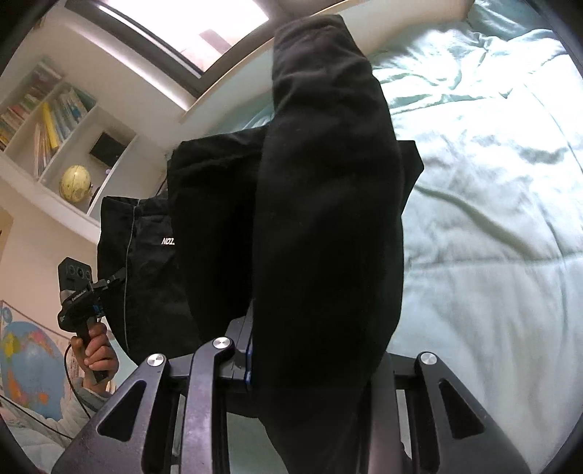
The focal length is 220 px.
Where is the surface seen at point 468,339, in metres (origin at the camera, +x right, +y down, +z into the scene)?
(0.200, 0.110, 0.177)

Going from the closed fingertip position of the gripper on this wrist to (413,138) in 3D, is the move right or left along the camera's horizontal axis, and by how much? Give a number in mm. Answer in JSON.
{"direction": "right", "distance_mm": 222}

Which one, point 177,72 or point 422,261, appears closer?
point 422,261

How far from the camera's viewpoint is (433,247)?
0.247 m

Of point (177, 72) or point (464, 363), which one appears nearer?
point (464, 363)

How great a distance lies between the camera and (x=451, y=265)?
0.223 metres

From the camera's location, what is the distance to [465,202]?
23.6 cm

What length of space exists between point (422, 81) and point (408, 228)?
37.1 centimetres

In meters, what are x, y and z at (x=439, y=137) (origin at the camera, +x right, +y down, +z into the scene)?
(0.259, -0.185, 0.300)

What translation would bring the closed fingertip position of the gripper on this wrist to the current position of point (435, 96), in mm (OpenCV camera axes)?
(294, -337, 185)

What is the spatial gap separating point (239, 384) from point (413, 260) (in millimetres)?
264

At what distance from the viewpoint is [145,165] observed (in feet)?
3.684

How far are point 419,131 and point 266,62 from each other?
1.796 feet

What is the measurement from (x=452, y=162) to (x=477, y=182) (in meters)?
0.058

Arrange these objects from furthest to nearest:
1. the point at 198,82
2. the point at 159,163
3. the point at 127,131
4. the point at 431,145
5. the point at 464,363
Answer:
the point at 159,163, the point at 127,131, the point at 198,82, the point at 431,145, the point at 464,363

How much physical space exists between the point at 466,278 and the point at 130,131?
4.740 feet

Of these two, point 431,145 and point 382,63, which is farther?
point 382,63

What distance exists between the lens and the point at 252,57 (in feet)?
1.765

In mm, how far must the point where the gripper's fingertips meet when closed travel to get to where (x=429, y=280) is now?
200

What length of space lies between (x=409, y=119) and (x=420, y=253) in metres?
0.284

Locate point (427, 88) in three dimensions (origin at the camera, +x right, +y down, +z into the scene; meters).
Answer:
(0.293, -0.334, 0.330)

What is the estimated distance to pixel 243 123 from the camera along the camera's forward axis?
0.743 metres

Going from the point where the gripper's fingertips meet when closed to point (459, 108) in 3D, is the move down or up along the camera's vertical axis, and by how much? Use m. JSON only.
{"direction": "up", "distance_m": 0.290}

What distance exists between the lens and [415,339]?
22.0 cm

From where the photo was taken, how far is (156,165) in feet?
3.749

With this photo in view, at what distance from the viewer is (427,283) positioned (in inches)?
9.36

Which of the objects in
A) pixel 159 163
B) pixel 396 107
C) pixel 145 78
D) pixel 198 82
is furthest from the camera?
pixel 159 163
